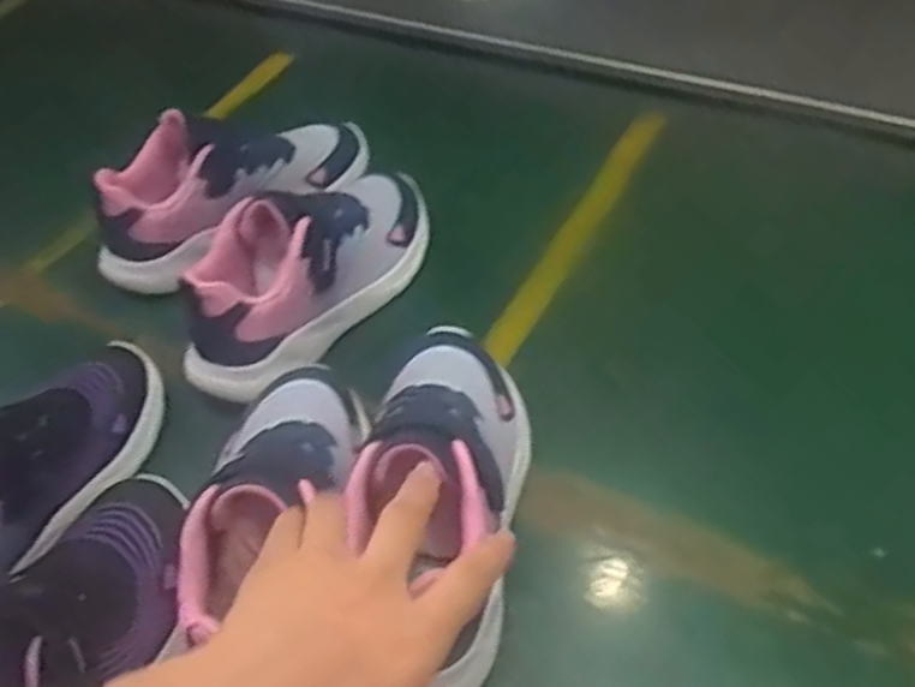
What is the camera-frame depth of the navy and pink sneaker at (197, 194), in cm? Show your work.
Edges: (104, 278), (353, 123)
Actual span parallel to the image plane: about 20.8 cm
Apparent span = sqrt((353 - 104)^2 + (278 - 123)^2) = 293 px
Focal length: about 910 px
Distance from the camera = focal length * actual span / apparent span = 910 * 20.8 / 293 = 64.6 cm
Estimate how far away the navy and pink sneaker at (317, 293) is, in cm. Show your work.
Edges: (184, 373), (416, 183)
Actual span parallel to the image plane: about 19.5 cm
Apparent span = sqrt((416 - 184)^2 + (373 - 183)^2) = 300 px
Distance from the camera = focal length * actual span / apparent span = 910 * 19.5 / 300 = 59.1 cm
